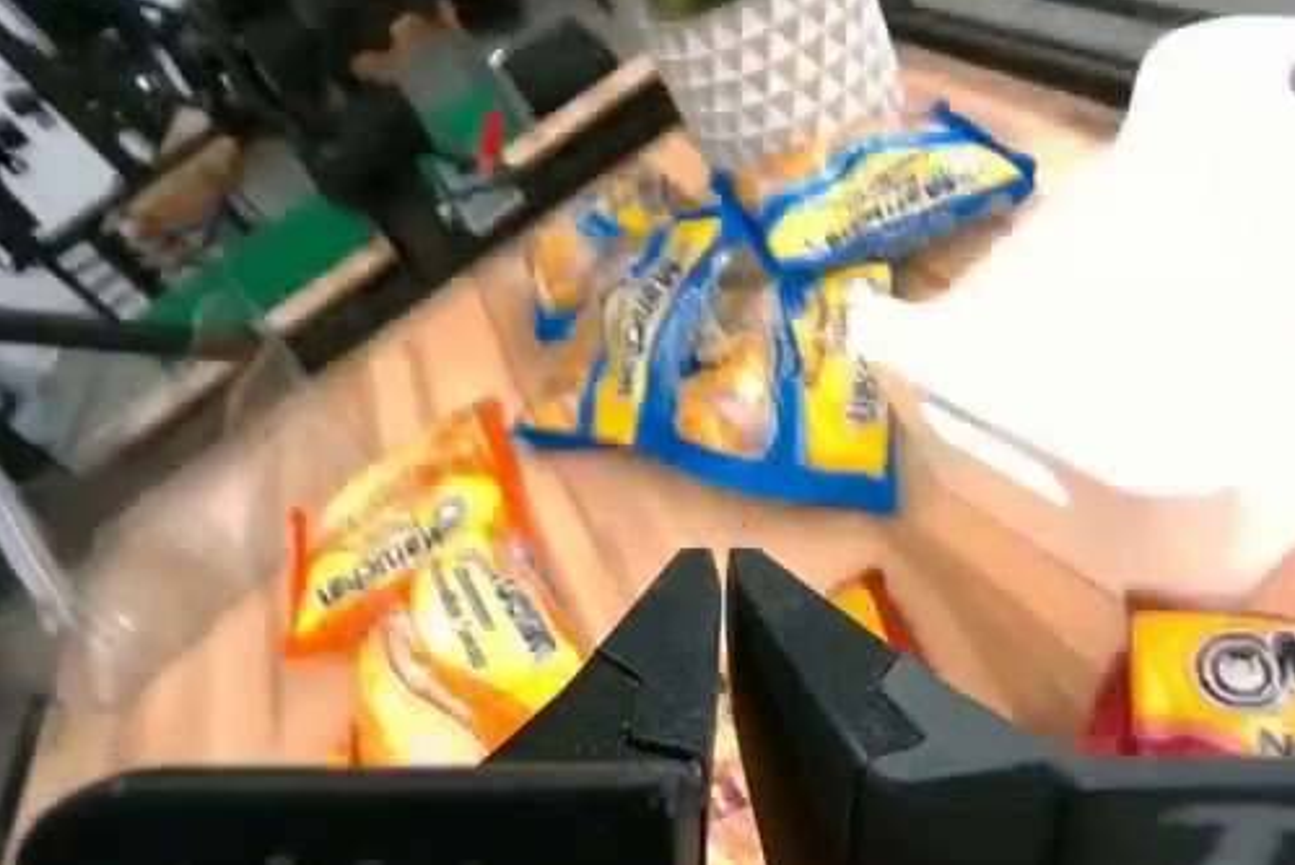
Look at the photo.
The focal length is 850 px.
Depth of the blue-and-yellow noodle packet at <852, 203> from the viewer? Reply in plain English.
About 42.9 centimeters.
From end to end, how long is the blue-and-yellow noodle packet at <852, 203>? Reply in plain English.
About 12.9 centimeters, I think.
